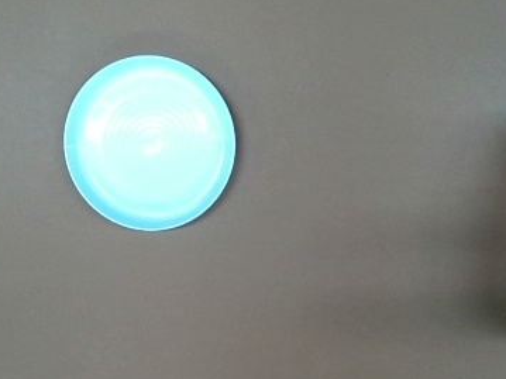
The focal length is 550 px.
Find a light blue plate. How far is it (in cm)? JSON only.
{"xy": [148, 134], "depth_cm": 59.3}
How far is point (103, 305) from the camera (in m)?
0.63
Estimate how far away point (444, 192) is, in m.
0.60
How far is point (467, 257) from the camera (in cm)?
60.9
